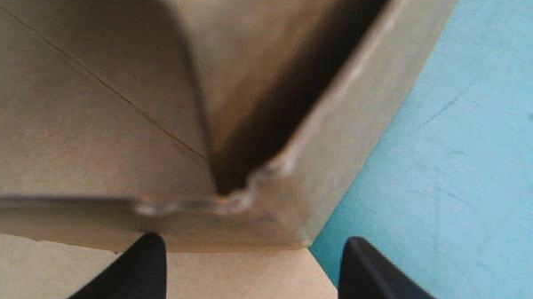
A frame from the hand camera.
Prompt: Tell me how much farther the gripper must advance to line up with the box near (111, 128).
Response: Still 14.2 cm.

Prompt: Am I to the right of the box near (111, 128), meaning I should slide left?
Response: yes

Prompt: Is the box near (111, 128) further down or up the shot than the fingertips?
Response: The box near (111, 128) is further up in the shot.

